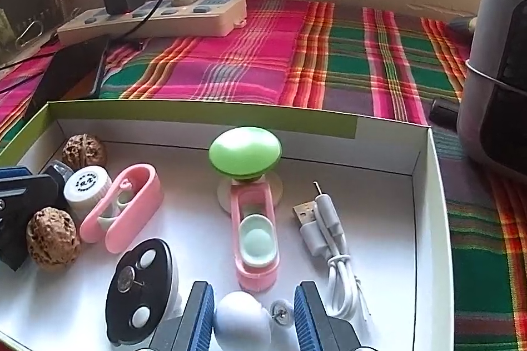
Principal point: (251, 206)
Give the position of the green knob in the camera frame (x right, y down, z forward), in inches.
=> (-0.1, -1.0, 6.0)
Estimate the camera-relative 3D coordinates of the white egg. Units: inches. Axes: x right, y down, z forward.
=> (-0.1, 1.6, 4.3)
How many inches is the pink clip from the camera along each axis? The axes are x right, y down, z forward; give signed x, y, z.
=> (-2.3, 0.0, 6.2)
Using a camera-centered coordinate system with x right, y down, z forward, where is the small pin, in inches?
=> (0.5, 1.6, 5.1)
